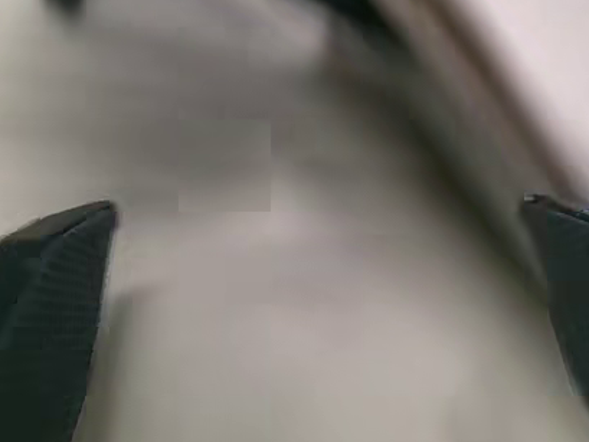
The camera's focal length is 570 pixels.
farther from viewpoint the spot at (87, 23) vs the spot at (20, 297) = spot at (87, 23)
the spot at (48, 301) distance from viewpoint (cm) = 7.0
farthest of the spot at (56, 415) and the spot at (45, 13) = spot at (45, 13)
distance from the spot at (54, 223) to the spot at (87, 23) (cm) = 8.7
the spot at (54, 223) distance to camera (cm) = 8.3
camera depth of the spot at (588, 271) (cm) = 8.4
